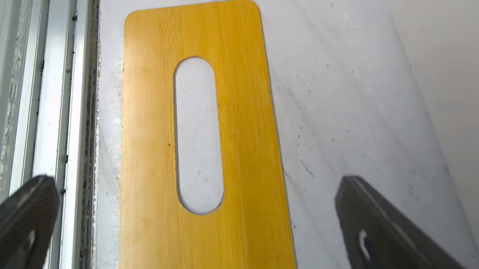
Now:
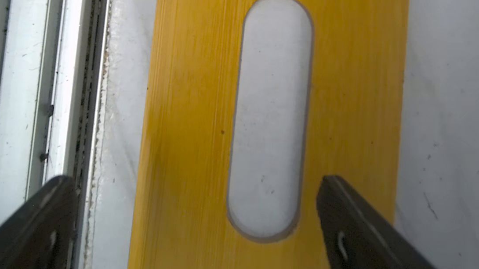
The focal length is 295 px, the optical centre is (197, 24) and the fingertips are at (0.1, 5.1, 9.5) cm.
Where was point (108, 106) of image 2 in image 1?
[100, 144]
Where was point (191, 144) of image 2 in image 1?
[151, 157]
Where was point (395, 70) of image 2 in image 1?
[264, 86]
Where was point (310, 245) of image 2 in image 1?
[234, 210]
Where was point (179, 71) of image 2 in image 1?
[139, 113]
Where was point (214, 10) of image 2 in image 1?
[155, 73]
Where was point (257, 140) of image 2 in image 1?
[192, 147]
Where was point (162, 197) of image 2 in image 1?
[137, 196]
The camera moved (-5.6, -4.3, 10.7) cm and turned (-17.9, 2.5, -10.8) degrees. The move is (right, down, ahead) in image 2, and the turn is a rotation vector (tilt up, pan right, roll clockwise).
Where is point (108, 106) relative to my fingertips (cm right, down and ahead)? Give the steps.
Same point in image 1: (100, 144)
Lens distortion: small, but non-square pixels can throw off triangulation
Depth by eye ~ 15.4 cm
Right of the camera ~ -4.6 cm
Down from the camera ~ 4.0 cm
From the fingertips = (right, down, depth) - fingertips = (-4.6, 4.0, 15.4) - (0.1, 5.1, 9.5) = (-4.7, -1.1, 5.9) cm
Between the fingers? no
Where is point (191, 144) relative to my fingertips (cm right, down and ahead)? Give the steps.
Same point in image 1: (151, 157)
Lens distortion: small
With the camera's turn undone = (151, 157) rotated by (17.9, -2.5, 10.8) degrees = (128, 47)
Shift in y = 47 - 144 = -97 px
Pixels from centre = 47 - 24 = 23 px
Depth = (focal length * move down - pixels from centre * move ahead) / shift = (295 * (-4.3) - 23 * 10.7) / (-97) = (-1268.5 - 246.1) / (-97) = -1514.6 / (-97) = 15.6 cm
Right of the camera ~ -0.3 cm
Down from the camera ~ 6.0 cm
From the fingertips = (right, down, depth) - fingertips = (-0.3, 6.0, 15.6) - (0.1, 5.1, 9.5) = (-0.4, 0.9, 6.1) cm
Between the fingers? no
